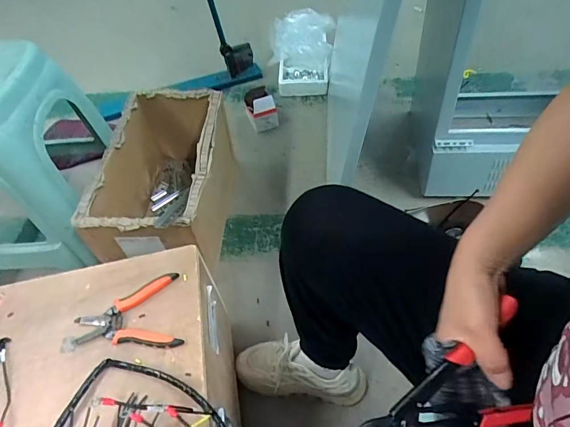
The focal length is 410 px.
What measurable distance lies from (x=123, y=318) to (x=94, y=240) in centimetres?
29.3

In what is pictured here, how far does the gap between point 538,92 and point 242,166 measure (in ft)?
3.365

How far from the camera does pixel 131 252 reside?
2.845 feet

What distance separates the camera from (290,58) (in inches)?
55.29

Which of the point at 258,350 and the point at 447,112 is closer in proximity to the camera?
the point at 258,350

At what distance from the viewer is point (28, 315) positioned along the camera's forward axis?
2.080 ft

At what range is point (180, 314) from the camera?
0.607 metres

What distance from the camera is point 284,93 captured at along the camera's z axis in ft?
4.737

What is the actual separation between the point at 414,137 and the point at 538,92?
0.457m

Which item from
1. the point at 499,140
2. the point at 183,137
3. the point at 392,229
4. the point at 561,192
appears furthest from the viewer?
the point at 183,137

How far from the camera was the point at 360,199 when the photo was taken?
51.1 centimetres

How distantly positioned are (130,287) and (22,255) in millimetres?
434

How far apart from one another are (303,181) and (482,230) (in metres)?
0.860

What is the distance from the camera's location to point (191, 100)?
1.060 m

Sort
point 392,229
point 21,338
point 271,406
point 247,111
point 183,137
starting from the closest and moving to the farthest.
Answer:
point 392,229 → point 21,338 → point 271,406 → point 183,137 → point 247,111

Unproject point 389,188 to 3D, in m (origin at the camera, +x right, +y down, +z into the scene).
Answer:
(0.291, -0.069, 1.126)

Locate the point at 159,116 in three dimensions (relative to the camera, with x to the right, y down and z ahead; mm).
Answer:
(-336, -260, 1087)

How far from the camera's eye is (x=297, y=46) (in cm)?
136.0

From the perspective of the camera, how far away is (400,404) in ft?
1.171

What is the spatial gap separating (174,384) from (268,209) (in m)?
0.642

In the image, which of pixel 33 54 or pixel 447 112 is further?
pixel 447 112

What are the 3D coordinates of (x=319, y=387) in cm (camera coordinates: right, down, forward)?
(6.5, 32.6, 75.9)

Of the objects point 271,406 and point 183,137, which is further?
point 183,137
